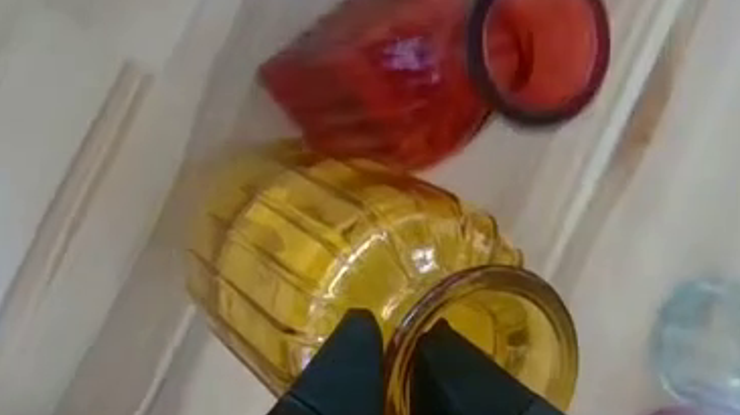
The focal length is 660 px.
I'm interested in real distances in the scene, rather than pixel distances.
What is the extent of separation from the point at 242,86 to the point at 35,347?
0.11 meters

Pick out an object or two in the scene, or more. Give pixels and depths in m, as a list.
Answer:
- amber-yellow ribbed vase (319, 262): 0.114 m

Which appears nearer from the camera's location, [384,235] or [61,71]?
[384,235]

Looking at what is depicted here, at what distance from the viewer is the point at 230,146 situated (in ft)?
0.74

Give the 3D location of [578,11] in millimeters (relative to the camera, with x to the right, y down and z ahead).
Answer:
(45, -42, 144)

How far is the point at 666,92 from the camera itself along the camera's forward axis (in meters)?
0.29

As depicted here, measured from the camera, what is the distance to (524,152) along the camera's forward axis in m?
0.27

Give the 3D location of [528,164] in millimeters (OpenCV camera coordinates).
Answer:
(64, -17, 272)

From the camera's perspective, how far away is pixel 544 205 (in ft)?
0.91

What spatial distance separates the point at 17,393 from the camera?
0.21 m

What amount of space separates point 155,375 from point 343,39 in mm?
130

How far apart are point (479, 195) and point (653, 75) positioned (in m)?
0.10

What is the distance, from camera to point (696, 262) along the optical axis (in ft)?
1.02

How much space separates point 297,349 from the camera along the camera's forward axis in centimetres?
11.0

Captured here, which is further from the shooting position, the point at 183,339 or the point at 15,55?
the point at 183,339

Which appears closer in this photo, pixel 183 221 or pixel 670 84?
pixel 183 221

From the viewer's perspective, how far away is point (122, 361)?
218 millimetres

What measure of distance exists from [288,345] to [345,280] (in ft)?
0.05
